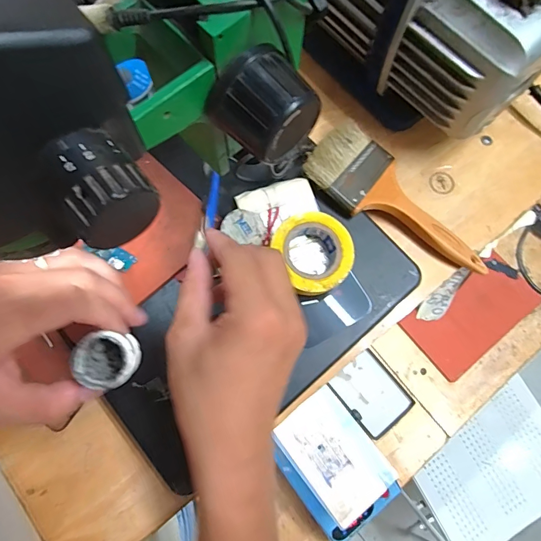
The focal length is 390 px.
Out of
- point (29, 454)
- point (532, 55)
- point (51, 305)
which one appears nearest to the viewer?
point (51, 305)

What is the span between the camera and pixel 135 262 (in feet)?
1.032

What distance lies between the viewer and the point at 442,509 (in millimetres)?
880

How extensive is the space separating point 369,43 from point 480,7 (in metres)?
0.091

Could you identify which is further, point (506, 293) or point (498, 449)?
point (498, 449)

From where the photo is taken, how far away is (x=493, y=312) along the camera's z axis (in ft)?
2.363

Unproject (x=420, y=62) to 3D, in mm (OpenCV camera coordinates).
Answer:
(120, -165, 310)

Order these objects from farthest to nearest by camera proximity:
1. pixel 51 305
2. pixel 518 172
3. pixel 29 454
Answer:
1. pixel 518 172
2. pixel 29 454
3. pixel 51 305

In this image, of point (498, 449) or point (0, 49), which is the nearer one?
point (0, 49)

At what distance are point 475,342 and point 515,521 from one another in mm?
481

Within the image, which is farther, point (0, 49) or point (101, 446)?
point (101, 446)

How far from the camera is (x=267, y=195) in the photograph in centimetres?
32.6

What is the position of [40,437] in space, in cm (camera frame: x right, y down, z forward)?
(-17.6, 12.8, 29.8)

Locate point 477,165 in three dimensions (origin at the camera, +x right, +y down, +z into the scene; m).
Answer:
(0.201, -0.102, 0.378)

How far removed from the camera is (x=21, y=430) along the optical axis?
0.300 metres

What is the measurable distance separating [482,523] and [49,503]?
94.0 centimetres

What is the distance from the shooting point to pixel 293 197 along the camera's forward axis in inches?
12.93

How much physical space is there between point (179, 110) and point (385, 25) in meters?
0.209

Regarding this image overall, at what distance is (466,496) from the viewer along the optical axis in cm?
88.8

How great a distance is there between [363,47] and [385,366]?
0.534 m

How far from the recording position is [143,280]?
0.314 meters

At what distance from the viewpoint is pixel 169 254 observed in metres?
0.321

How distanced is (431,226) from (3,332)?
0.326 m
